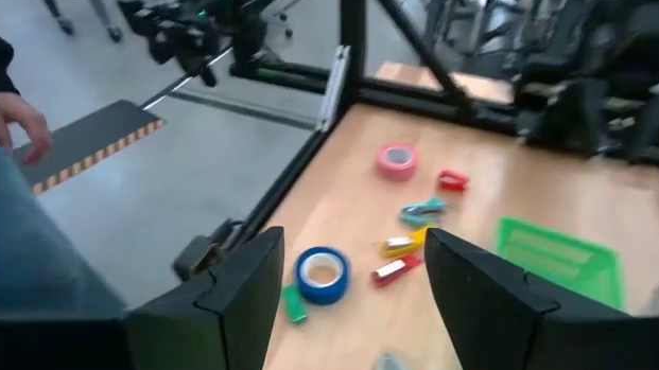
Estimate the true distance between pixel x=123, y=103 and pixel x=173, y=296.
271.7cm

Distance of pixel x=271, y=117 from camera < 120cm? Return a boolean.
False

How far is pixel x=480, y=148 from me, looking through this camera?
55.6cm

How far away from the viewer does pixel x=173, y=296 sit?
6.2cm

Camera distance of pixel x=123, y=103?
232.8cm

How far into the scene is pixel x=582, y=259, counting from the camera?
36.7cm

